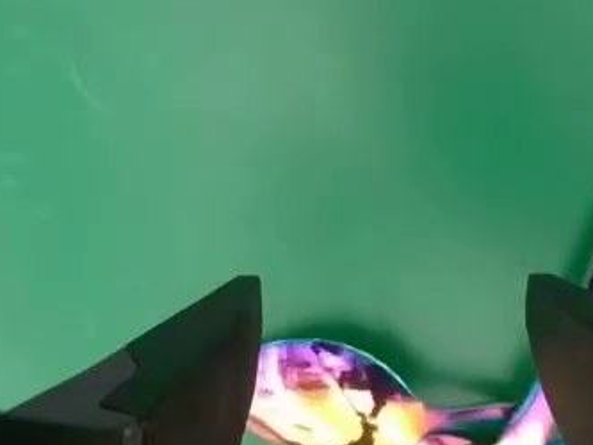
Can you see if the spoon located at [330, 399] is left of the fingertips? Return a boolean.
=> True
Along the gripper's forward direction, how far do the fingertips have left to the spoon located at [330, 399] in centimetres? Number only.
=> 5.3
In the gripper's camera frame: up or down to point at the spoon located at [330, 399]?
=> down
